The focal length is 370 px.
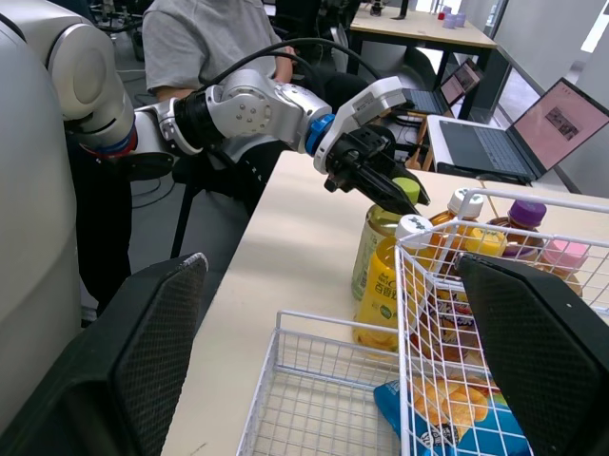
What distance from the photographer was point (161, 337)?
7.1cm

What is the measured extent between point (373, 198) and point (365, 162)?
0.04 m

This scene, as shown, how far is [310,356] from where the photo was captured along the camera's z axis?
37.5 centimetres

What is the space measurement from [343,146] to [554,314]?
0.33 m

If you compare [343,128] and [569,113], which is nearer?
[343,128]

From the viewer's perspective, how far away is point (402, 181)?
14.66 inches

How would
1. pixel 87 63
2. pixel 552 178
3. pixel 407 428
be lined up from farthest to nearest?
pixel 552 178
pixel 87 63
pixel 407 428

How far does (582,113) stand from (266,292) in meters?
1.00

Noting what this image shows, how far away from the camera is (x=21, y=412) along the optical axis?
51 millimetres

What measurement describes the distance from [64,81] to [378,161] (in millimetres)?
282

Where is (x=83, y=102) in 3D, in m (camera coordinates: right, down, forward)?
(-0.189, -0.108, 0.308)

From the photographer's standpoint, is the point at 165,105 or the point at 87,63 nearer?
the point at 87,63

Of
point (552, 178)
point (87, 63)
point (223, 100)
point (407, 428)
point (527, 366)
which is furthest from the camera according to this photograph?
point (552, 178)

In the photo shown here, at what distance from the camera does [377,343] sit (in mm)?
363

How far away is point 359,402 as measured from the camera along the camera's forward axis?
342 millimetres

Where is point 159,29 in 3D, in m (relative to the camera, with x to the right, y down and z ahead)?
(-0.388, -0.524, 0.957)

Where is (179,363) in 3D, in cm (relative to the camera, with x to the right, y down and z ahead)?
(-2.8, 2.9, 8.1)

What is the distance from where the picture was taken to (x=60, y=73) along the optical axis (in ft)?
0.90

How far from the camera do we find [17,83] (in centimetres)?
23.0

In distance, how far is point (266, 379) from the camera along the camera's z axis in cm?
33.1

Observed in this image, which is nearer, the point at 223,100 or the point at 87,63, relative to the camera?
the point at 87,63

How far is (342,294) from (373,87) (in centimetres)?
23.2

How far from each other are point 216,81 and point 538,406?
1.437 ft
